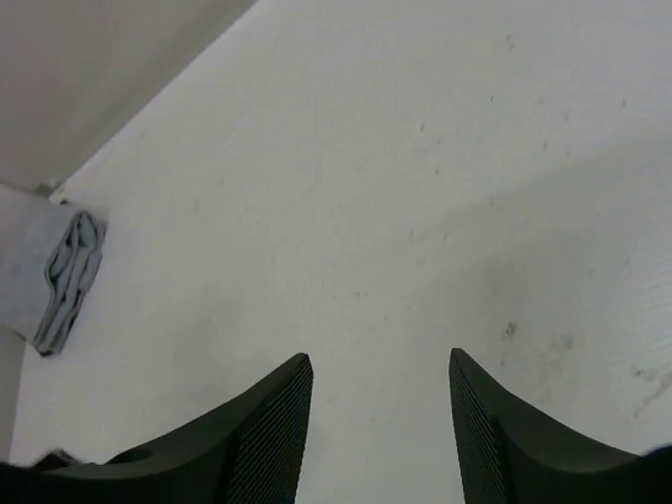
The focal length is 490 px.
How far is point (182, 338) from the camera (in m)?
0.453
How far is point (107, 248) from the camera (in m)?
0.593
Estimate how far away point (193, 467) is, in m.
0.069
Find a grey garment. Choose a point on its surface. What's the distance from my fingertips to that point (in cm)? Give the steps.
Where the fingertips would meet: at (378, 362), depth ≈ 14.9 cm
Grey garment: at (50, 263), depth ≈ 57.1 cm
Ahead = object depth - fingertip depth = 57.1 - 14.9 = 42.2 cm
Right of the fingertips ≈ -40.6 cm
Down from the fingertips ≈ -6.2 cm
Straight-line distance = sqrt(ahead^2 + right^2 + down^2) = sqrt(42.2^2 + (-40.6)^2 + (-6.2)^2) = 58.9 cm
